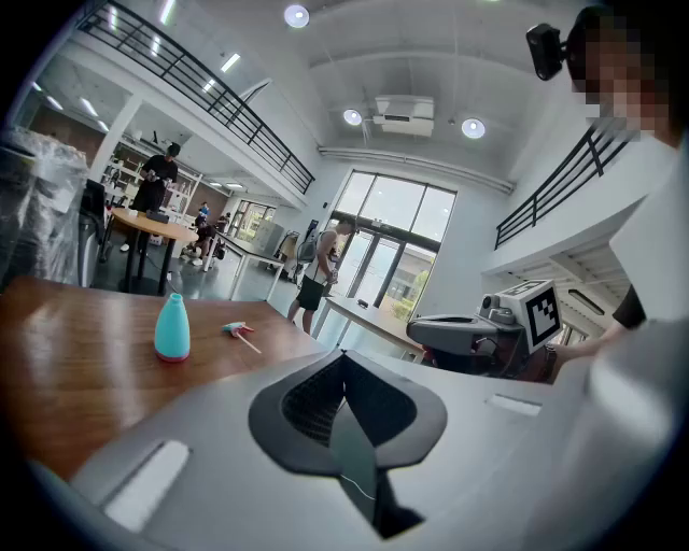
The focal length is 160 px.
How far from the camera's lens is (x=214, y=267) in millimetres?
2815

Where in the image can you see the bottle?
(171, 329)

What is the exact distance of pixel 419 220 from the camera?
421.8cm

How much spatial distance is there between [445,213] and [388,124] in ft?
9.525

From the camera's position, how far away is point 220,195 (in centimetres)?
499.6

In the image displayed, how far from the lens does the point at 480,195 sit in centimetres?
344.9

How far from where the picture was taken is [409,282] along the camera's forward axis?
4198mm

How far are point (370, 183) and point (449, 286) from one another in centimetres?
384.5

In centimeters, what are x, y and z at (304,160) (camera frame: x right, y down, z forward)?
(-130.1, -358.4, 459.2)

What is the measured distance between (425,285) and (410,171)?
3327 millimetres

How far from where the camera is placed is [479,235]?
3416 mm

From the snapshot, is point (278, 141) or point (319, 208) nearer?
point (278, 141)

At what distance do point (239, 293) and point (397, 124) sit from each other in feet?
17.027

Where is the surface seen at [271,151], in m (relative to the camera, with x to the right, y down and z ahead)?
(-1.908, -3.174, 3.499)

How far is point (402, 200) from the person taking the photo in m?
4.446

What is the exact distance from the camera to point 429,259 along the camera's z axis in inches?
161.38

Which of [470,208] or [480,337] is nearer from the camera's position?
[480,337]
